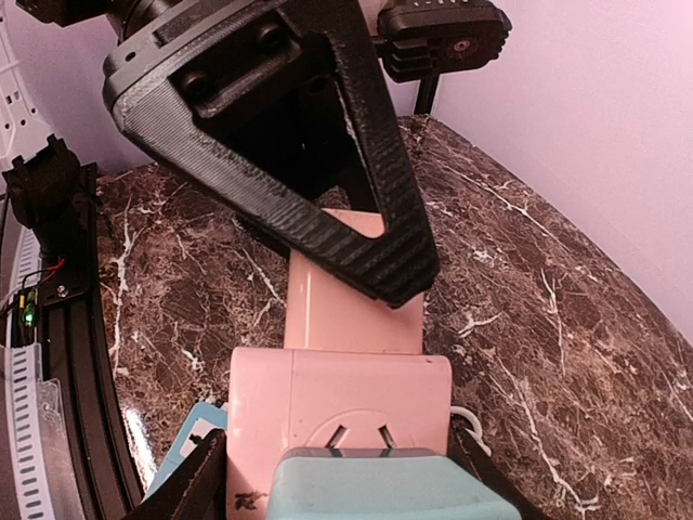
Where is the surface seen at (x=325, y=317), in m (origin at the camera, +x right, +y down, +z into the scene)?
(-0.003, 0.016, 0.101)

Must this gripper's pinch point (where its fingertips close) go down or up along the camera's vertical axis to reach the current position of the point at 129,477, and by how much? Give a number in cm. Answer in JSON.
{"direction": "down", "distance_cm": 12.8}

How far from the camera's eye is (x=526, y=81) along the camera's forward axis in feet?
1.899

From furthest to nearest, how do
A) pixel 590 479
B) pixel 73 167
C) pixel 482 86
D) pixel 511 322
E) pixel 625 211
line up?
pixel 482 86
pixel 625 211
pixel 511 322
pixel 73 167
pixel 590 479

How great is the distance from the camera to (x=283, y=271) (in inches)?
16.44

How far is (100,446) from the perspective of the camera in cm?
24.9

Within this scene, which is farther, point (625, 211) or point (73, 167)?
point (625, 211)

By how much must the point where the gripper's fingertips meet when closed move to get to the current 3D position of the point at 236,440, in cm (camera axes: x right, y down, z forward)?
(-2.5, -0.8, -1.2)

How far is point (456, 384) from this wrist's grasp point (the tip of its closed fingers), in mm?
280

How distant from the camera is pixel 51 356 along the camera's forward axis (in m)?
0.297

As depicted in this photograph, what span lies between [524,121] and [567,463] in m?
0.592

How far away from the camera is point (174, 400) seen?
0.969 ft

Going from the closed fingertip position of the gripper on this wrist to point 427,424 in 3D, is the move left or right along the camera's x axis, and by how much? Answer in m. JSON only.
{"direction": "right", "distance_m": 0.023}

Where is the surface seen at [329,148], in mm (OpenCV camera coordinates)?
(-3, -48, 153)

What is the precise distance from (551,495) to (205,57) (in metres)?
0.396

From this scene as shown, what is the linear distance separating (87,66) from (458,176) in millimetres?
643

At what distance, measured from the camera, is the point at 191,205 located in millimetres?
483

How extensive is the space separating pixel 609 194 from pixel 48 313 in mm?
829

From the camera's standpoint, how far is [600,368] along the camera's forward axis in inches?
14.04

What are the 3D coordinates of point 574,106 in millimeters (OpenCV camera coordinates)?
(412, -267, 514)

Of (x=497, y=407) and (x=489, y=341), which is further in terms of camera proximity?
(x=489, y=341)

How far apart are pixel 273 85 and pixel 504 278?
43.1 cm

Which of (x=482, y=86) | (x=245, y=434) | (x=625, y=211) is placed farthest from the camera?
(x=482, y=86)

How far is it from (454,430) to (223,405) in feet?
0.852

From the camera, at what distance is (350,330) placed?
101 millimetres

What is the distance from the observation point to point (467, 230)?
50.6cm
